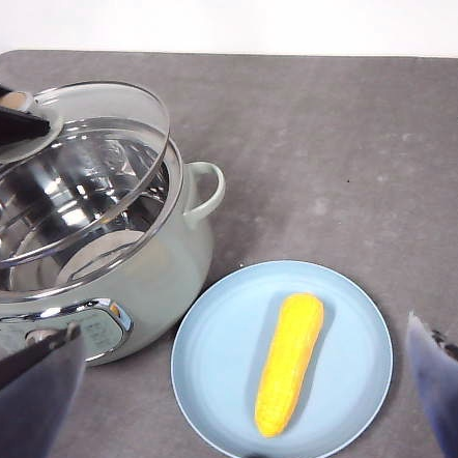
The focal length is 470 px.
Is the lid less than 0.7 meters away from the gripper tips or not? Write 1 for yes and 0 for no.
Answer: 1
Estimate how much forward motion is left before the fingertips draw even with the plate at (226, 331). Roughly is fine. Tell me briefly.
Answer: 0.29 meters in the pointing direction.
can u tell if the plate is left or right of gripper
Tell me briefly.
Answer: Looks like left.
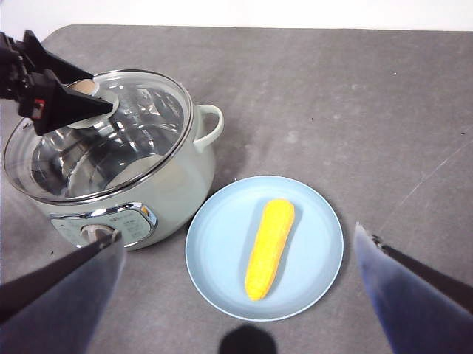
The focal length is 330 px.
Is the plate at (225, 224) less than 0.77 meters away from the gripper tips or not? Write 1 for yes and 0 for no.
Answer: 1
Estimate how much forward motion is left before the fingertips draw even with the lid. Roughly is fine. Tell me briefly.
Answer: 0.37 meters in the pointing direction.
can u tell if the lid is left or right of gripper
Tell me briefly.
Answer: Looks like left.
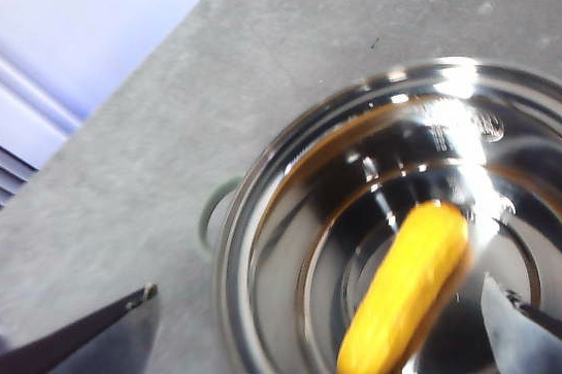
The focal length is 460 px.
Is the corn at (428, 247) less than 0.07 meters away from the gripper tips or not? Write 1 for yes and 0 for no.
Answer: 0
